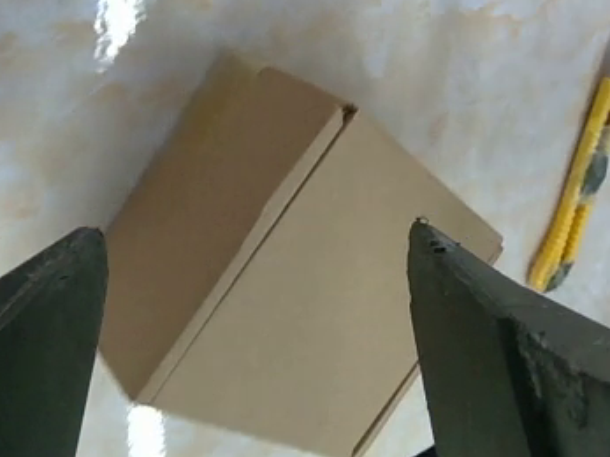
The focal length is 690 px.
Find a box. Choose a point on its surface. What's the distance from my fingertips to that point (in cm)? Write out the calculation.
Where the fingertips would meet: pixel (254, 244), depth ≈ 14.9 cm
Box: pixel (259, 308), depth ≈ 19.8 cm
Forward = object depth − fingertip depth = 19.8 − 14.9 = 4.9 cm
Right of the fingertips ≈ 0.2 cm
Down from the fingertips ≈ 2.5 cm
Total distance = √(forward² + right² + down²) = √(4.9² + 0.2² + 2.5²) = 5.5 cm
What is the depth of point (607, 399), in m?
0.063
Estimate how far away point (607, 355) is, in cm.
7.9
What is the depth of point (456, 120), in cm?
31.6
